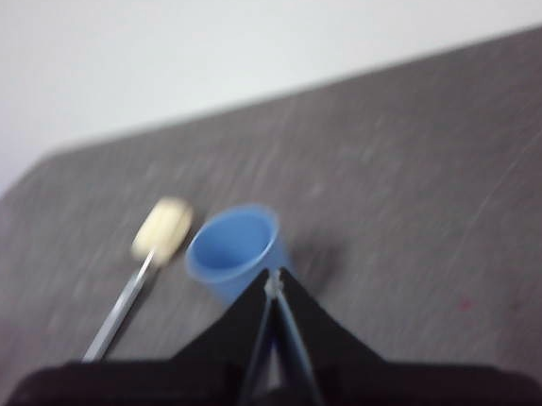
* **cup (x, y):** column 234, row 248
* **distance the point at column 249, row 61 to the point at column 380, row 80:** 24.7 cm
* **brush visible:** Y
